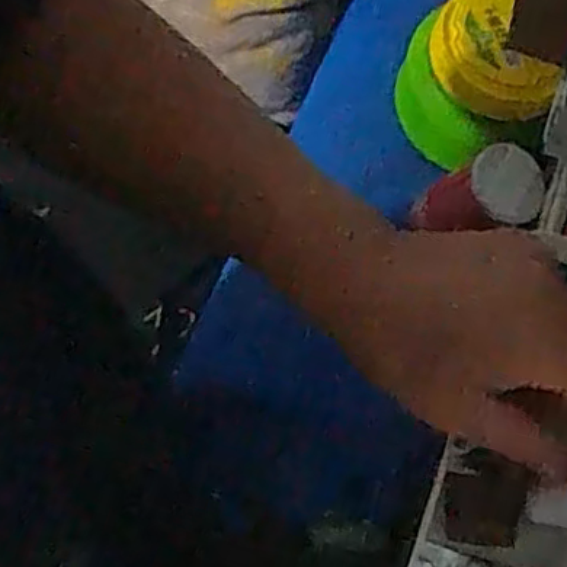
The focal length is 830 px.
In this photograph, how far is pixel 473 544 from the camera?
1.417 ft

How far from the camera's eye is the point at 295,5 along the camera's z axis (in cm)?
101.3

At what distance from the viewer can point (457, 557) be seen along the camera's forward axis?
43.5 cm

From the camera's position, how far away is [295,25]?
3.349ft
